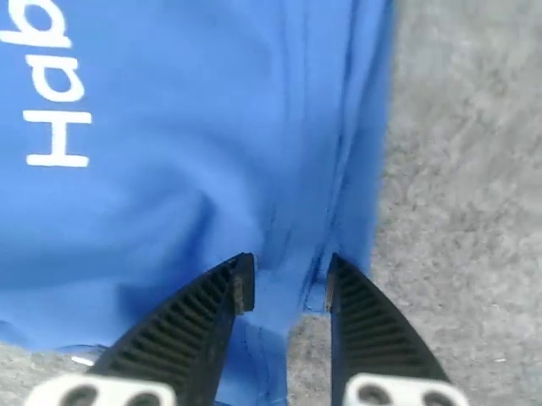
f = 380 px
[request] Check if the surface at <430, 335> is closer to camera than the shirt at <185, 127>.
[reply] nope
